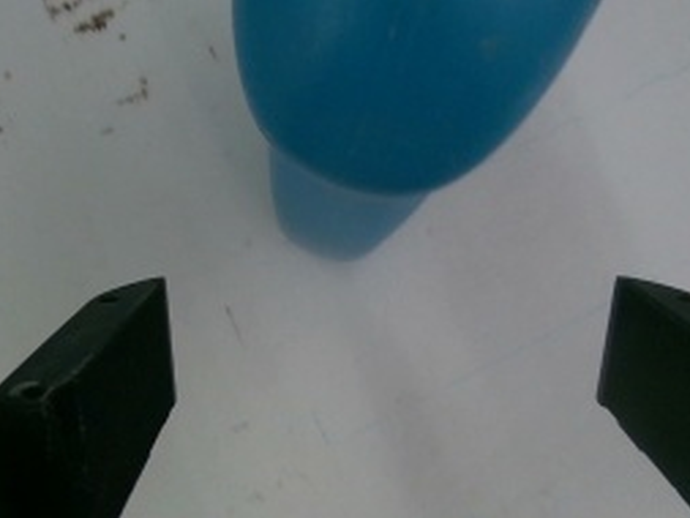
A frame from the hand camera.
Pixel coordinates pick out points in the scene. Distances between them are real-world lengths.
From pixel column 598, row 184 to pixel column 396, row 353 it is 0.106m.
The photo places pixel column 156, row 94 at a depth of 0.232m.
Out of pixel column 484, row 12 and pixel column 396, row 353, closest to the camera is pixel column 484, row 12.
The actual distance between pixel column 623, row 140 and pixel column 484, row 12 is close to 0.194m.
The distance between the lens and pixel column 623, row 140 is 0.242m.
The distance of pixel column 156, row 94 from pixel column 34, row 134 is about 0.050m.
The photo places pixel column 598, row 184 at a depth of 0.240m.
